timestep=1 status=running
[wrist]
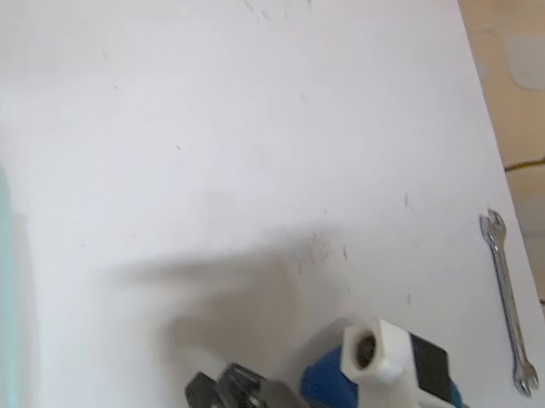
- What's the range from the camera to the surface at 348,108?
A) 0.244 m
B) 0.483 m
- B) 0.483 m
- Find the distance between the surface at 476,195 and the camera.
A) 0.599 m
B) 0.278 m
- A) 0.599 m
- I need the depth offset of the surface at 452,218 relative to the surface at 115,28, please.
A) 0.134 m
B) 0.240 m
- B) 0.240 m
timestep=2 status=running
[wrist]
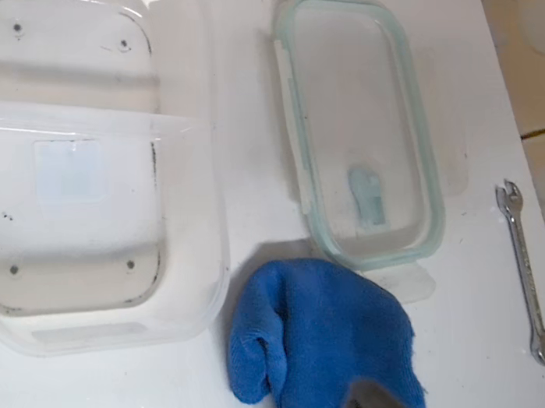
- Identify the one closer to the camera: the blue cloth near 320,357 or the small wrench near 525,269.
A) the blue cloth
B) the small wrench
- A) the blue cloth
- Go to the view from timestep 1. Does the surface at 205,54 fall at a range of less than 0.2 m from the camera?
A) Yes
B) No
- B) No
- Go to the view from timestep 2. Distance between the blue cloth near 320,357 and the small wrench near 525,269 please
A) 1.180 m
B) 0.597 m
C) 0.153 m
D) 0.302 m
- D) 0.302 m
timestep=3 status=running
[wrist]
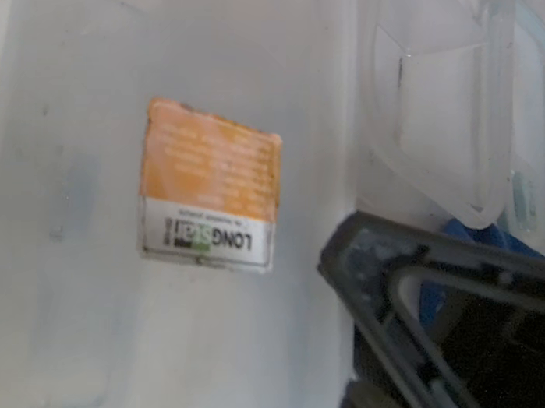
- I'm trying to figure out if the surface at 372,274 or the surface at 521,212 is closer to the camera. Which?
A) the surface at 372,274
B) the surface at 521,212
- A) the surface at 372,274
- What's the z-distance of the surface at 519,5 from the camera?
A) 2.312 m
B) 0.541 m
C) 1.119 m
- B) 0.541 m
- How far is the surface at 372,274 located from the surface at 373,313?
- 0.008 m.
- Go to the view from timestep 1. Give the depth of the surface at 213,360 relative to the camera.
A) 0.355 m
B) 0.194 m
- A) 0.355 m
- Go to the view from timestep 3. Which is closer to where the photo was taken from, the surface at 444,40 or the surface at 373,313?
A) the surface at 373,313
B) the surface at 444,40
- A) the surface at 373,313
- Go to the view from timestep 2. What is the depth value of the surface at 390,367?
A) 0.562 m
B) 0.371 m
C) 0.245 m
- B) 0.371 m
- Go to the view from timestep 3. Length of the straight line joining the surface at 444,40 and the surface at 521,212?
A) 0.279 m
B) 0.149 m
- B) 0.149 m
